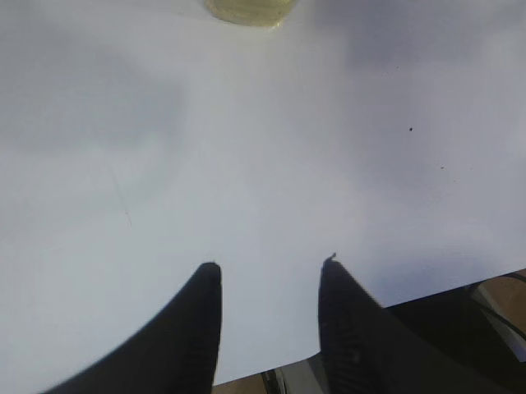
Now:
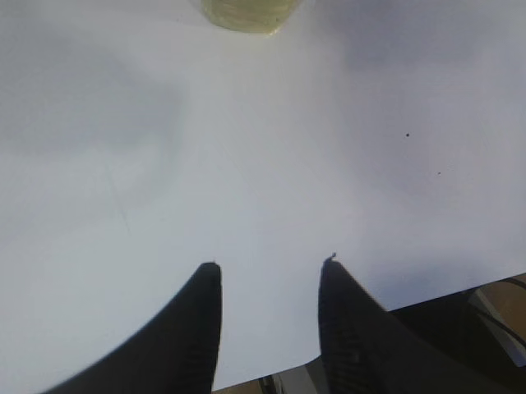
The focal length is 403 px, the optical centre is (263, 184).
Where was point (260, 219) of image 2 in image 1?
[262, 214]
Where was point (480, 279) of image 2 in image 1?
[483, 274]
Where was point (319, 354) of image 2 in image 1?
[319, 350]
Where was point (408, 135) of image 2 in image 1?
[410, 129]
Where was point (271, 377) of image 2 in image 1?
[274, 372]
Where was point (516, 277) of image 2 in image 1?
[519, 272]
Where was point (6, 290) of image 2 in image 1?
[9, 285]
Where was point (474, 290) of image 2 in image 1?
[477, 286]
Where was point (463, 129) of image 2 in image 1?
[467, 123]
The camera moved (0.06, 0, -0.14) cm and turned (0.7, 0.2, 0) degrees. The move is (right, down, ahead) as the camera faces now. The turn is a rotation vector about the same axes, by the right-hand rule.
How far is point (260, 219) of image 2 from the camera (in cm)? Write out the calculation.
In image 1: (262, 214)
Lens distortion: small
With the camera's turn undone = (262, 214) rotated by (-0.7, -0.2, 0) degrees = (261, 219)
Parallax in x = 261 - 260 = 1 px, too small to triangulate
Depth: about 31.0 cm
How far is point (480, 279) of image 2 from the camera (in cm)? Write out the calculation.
In image 1: (483, 274)
Lens distortion: small
With the camera's turn undone = (483, 274) rotated by (-0.7, -0.2, 0) degrees = (482, 279)
Parallax in x = 482 - 480 = 2 px, too small to triangulate
Depth: about 34.2 cm
